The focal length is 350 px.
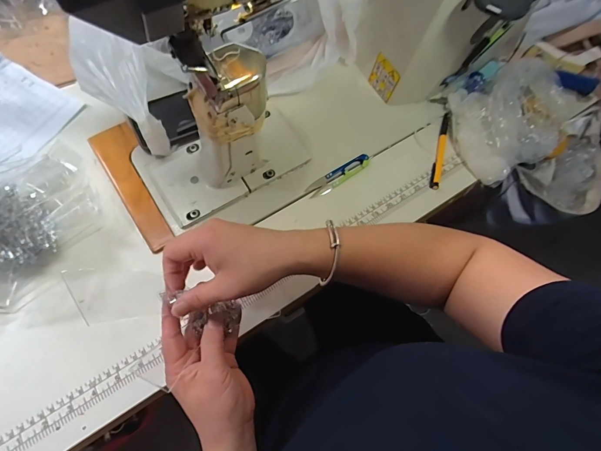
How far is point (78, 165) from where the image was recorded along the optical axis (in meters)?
0.482

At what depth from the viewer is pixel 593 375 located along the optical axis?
20.6cm

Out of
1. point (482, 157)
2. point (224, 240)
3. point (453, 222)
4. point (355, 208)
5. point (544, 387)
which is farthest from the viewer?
point (453, 222)

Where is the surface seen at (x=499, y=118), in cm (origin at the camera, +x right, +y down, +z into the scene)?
(26.4, -14.2, 46.2)

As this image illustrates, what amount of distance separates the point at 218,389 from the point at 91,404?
0.164 meters

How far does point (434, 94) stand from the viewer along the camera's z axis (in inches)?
21.34

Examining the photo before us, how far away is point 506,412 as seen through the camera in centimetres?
21.4

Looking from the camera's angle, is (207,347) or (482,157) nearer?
(207,347)

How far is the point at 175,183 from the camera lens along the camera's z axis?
456mm

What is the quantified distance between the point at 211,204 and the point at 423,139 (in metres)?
0.330

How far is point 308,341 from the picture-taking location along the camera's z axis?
735 millimetres

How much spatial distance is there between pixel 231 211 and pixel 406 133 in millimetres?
301

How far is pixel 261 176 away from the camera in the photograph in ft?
1.548

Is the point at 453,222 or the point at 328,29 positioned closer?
the point at 328,29

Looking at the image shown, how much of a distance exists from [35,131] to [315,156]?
413 millimetres

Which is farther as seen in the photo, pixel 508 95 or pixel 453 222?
pixel 453 222

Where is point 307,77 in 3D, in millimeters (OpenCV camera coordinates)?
(11, -224, 525)

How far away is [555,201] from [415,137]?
0.247 metres

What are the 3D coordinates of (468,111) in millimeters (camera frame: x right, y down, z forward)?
(247, -168, 510)

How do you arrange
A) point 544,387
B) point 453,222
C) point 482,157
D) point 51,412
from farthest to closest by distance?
1. point 453,222
2. point 482,157
3. point 51,412
4. point 544,387

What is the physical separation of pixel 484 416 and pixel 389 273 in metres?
0.148

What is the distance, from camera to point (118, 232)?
17.54 inches

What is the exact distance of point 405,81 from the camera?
0.492m
